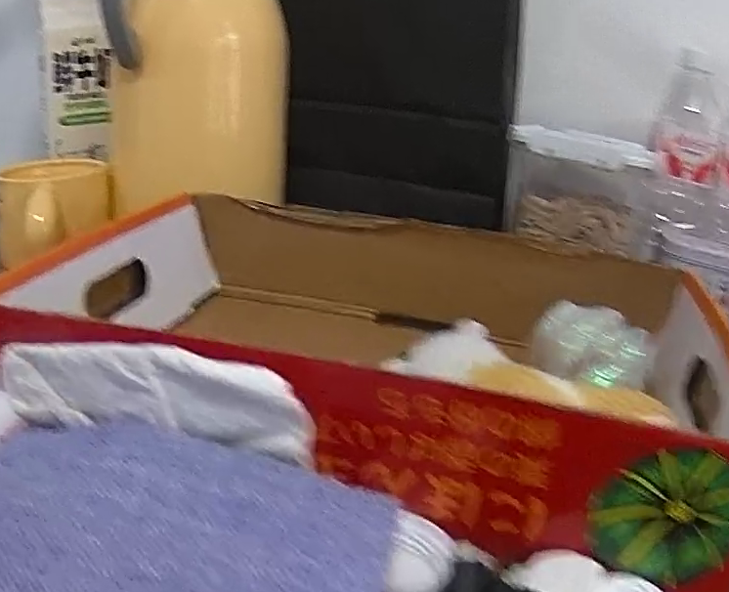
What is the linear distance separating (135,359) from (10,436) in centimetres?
6.3

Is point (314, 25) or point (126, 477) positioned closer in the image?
point (126, 477)

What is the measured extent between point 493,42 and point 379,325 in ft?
0.876

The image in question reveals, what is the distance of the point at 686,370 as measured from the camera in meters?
0.358

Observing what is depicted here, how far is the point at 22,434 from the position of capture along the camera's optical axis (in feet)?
0.757

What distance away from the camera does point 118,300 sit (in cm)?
38.6

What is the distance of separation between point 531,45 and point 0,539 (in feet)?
2.108

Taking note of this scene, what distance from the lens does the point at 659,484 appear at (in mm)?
223

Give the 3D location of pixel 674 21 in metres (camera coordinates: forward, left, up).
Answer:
(0.616, -0.296, 0.271)

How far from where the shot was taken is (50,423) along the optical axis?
0.800ft

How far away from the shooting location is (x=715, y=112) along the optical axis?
60.5 centimetres

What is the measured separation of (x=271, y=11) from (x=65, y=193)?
0.686ft

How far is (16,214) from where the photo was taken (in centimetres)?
50.7

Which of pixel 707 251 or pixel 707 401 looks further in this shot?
pixel 707 251

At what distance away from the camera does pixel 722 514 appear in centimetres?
22.1

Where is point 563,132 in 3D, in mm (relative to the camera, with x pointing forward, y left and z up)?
(629, -179, 151)

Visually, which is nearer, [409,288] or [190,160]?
[409,288]
